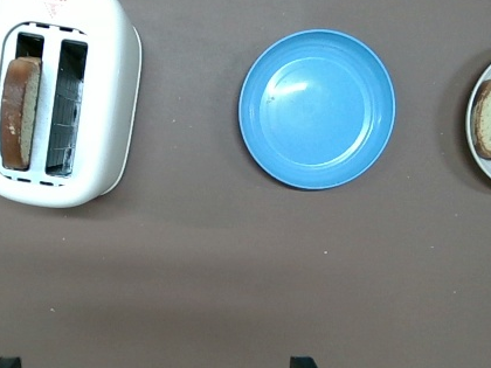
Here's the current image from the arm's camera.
Measured across, the blue plate comes to 19.6 cm.
Weighing the toaster against the blue plate for camera distance, the nearer is the toaster.
